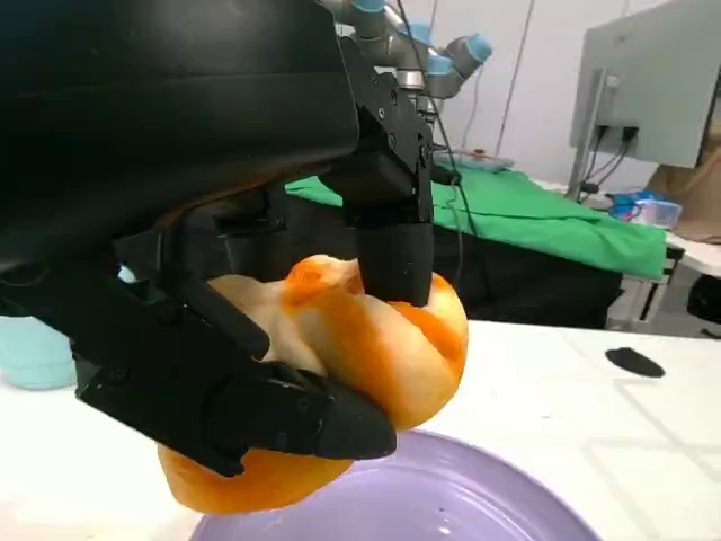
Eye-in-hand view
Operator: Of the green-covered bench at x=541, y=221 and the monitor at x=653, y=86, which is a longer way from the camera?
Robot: the monitor
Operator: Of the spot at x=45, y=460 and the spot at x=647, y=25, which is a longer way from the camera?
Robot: the spot at x=647, y=25
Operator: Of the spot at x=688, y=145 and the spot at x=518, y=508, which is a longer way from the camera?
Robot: the spot at x=688, y=145
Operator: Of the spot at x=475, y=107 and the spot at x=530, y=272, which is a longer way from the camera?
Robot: the spot at x=475, y=107
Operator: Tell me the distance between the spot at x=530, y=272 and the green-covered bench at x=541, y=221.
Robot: 8.3 centimetres
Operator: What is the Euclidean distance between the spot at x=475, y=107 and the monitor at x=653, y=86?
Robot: 91.0 centimetres
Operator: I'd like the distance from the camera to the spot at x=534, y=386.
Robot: 40.6 centimetres
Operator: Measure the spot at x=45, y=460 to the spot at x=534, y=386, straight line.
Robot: 37.1 centimetres
